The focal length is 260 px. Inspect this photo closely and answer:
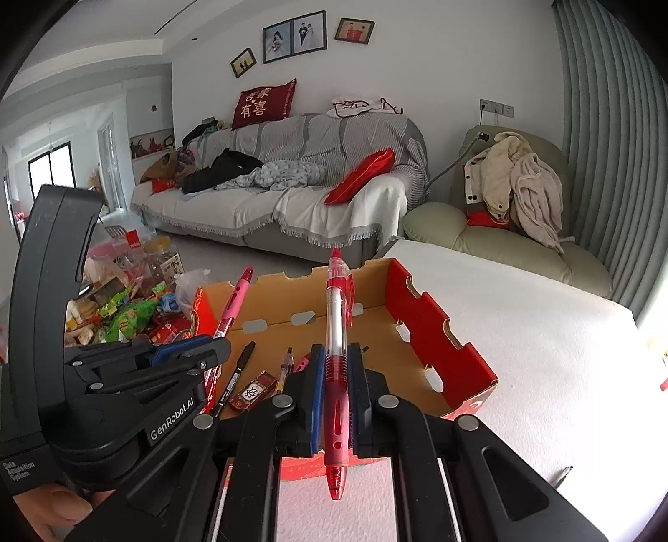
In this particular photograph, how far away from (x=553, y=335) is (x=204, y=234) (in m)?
1.966

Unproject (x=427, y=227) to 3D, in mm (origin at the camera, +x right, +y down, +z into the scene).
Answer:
(355, -224, 942)

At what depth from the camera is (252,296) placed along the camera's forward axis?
13.89 inches

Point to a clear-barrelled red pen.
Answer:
[336, 367]

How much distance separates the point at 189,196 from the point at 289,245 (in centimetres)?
106.6

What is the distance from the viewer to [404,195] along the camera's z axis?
101.2 centimetres

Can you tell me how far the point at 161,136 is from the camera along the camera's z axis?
294.1 cm

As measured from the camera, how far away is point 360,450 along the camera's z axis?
0.066 m

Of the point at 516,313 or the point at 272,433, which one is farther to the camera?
the point at 516,313

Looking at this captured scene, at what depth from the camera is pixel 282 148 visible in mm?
1756

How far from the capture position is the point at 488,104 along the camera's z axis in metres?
1.228

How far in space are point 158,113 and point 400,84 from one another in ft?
12.792

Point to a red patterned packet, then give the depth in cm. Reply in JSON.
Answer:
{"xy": [252, 390], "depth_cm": 27.5}

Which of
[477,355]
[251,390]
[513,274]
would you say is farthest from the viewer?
[513,274]

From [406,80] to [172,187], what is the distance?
232.8cm

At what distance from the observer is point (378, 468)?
0.210 m

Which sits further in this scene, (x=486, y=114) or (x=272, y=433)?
(x=486, y=114)

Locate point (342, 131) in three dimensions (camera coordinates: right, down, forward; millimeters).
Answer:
(48, -1053, 1538)

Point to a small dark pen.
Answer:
(561, 475)

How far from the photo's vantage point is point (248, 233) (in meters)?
1.469
